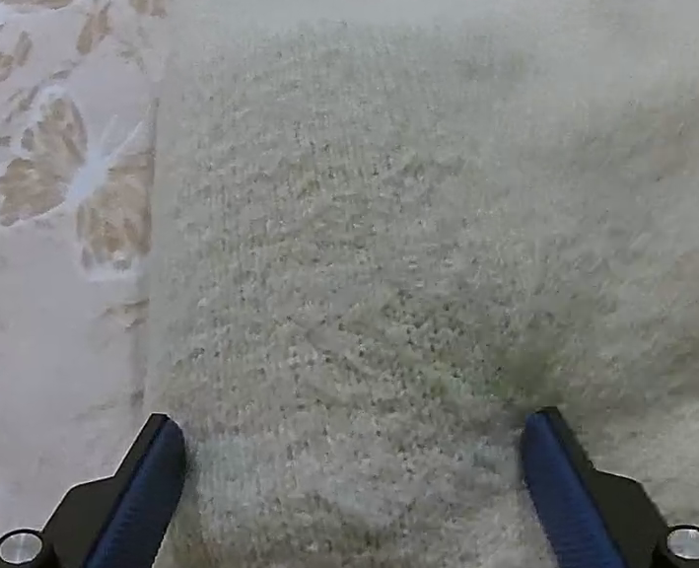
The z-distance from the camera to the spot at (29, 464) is 18.2cm.
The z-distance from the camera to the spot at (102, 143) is 24.9cm.
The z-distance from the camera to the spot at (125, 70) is 27.1cm.
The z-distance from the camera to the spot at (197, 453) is 12.2cm.
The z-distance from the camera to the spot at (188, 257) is 13.7cm.
